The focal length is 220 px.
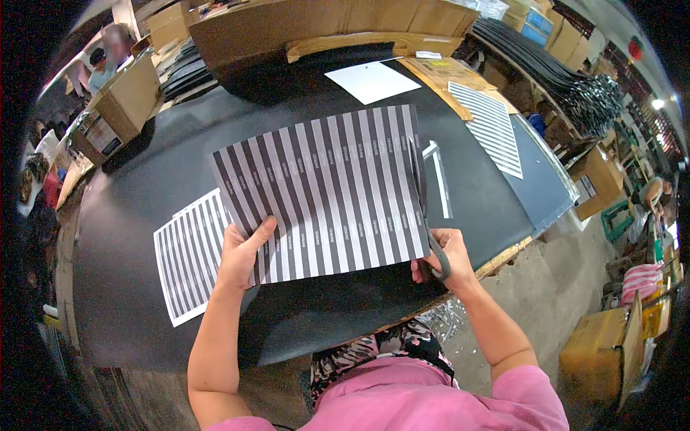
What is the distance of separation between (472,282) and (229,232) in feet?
1.10

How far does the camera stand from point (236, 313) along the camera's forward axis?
25.0 cm

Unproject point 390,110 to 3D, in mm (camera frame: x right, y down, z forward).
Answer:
(40, -123, 243)

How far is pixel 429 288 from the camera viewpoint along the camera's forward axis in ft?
1.02

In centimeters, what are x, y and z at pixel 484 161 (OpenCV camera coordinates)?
(29.0, -11.9, 43.6)

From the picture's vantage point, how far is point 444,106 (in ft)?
1.69

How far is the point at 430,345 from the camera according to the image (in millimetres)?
456

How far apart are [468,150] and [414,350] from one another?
1.599 feet

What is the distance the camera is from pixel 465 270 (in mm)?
265

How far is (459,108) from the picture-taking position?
51.2 centimetres

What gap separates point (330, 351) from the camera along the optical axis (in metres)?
0.44

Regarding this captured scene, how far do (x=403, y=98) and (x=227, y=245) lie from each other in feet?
1.74

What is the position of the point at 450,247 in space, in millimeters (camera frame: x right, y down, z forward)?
(124, 47, 273)

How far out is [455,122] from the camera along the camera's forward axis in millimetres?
493

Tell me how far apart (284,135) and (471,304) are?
33.3cm

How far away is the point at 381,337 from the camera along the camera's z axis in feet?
1.64

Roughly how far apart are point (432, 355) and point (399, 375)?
0.14 metres
